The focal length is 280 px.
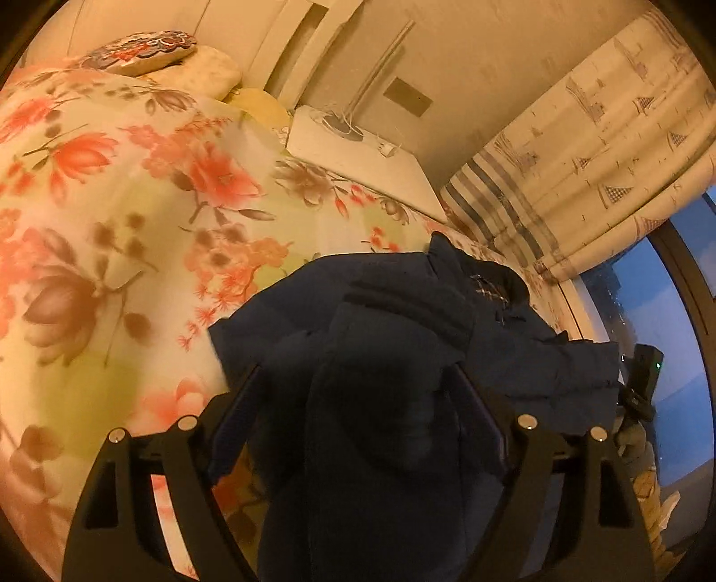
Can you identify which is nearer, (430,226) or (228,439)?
(228,439)

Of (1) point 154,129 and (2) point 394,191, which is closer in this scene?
(1) point 154,129

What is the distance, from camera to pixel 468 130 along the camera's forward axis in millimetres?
903

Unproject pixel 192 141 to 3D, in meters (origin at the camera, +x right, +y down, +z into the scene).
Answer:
(-0.135, -0.127, 0.171)

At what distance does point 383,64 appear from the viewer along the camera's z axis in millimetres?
678

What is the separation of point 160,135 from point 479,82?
1.070 meters

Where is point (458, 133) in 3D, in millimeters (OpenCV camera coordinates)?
(406, -651, 916)

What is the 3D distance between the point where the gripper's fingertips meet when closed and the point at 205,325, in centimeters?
9.0

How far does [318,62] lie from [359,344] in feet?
3.021

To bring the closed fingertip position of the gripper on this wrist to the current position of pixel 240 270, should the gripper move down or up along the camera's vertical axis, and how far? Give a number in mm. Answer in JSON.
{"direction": "up", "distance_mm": 52}

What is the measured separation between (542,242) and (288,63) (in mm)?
943

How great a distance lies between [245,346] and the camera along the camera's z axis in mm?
136

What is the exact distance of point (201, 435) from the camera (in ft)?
0.217

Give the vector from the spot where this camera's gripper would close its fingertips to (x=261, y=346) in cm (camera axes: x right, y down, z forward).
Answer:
(-5.0, -0.8, 0.7)

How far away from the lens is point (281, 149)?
27.8 cm

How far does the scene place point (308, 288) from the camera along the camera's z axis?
0.167 meters

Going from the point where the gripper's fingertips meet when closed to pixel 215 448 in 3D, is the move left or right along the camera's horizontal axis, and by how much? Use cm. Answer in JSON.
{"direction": "left", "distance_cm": 4.0}

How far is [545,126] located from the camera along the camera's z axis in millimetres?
607

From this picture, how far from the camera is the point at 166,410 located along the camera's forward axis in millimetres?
106

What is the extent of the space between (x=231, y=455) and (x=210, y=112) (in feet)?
0.918

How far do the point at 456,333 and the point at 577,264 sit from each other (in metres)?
0.642

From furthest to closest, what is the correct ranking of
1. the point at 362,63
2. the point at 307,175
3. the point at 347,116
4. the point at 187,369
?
the point at 347,116
the point at 362,63
the point at 307,175
the point at 187,369

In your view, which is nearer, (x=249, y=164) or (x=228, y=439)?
(x=228, y=439)

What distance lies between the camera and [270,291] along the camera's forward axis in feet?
0.528

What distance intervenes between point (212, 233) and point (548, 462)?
21.7cm

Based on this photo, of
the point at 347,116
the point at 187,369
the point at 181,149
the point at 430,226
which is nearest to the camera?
the point at 187,369

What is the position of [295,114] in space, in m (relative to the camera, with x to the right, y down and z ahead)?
(-0.189, -0.562, 0.709)
